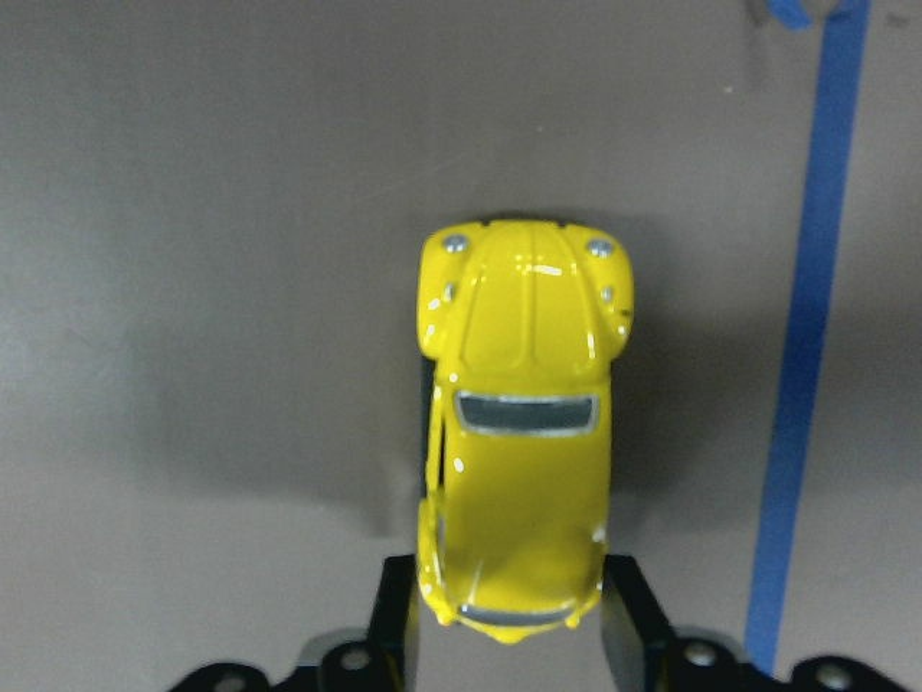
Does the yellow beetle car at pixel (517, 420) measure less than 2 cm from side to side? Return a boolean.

false

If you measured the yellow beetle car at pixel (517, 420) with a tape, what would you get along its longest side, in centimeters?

9.1 cm

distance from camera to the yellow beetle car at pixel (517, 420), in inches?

5.3 in

